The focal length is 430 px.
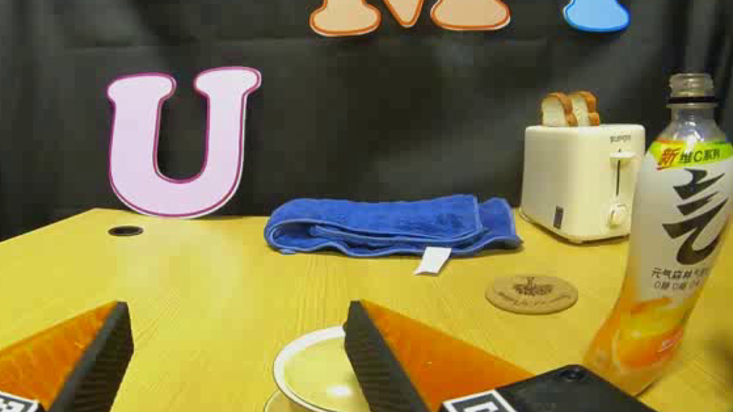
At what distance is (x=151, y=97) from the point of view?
68.0cm

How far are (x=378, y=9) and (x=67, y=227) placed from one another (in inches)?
27.77

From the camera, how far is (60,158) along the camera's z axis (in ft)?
2.202

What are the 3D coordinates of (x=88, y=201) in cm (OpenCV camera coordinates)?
(-54.5, 1.1, 70.4)

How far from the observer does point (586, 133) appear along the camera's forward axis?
48.0 cm

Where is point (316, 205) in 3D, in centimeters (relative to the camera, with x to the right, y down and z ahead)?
(-7.5, -0.1, 63.3)

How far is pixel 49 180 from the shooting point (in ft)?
2.170

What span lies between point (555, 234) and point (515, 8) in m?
0.490

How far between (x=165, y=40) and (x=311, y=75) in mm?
301

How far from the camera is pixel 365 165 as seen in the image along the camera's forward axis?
753 millimetres

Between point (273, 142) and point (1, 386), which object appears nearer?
point (1, 386)

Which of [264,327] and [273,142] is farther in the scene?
[273,142]

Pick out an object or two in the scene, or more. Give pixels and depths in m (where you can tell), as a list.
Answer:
- folded blue towel [388,223]: 0.574 m
- round brown coaster [531,293]: 0.370 m
- white toaster [581,179]: 0.494 m
- cream lidded teacup [323,385]
- water bottle [670,239]

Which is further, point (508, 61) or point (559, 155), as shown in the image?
point (508, 61)

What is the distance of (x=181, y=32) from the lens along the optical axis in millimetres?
674

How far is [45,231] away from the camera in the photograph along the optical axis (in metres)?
0.519

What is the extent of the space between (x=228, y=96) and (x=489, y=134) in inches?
19.30

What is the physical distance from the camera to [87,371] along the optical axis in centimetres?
8.5
